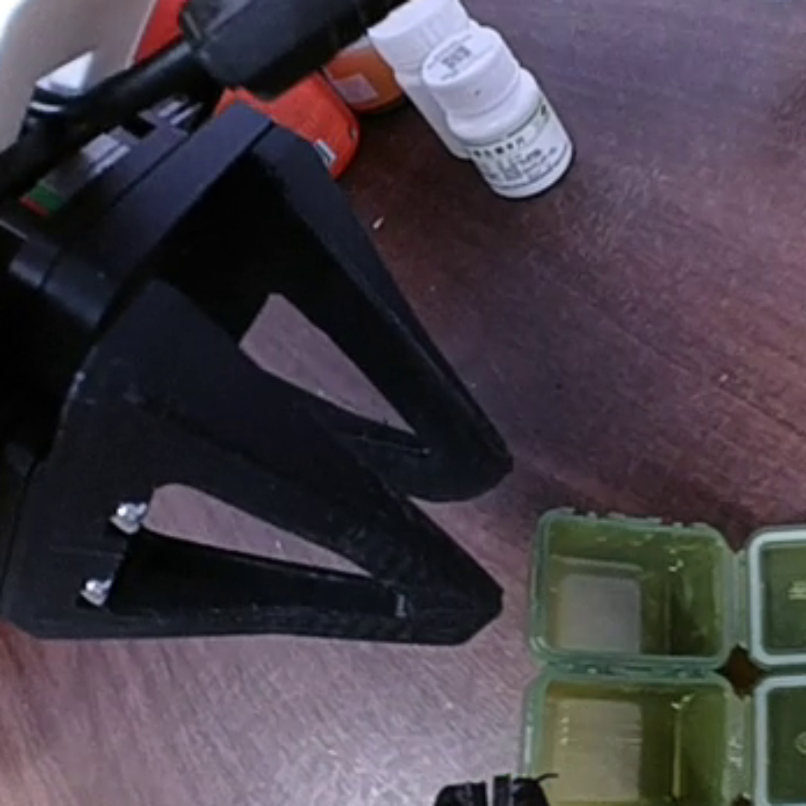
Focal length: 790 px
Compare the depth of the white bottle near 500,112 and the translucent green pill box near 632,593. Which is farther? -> white bottle
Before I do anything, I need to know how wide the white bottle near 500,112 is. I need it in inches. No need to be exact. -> 1
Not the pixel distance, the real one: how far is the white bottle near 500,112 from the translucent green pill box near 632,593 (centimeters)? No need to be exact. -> 14
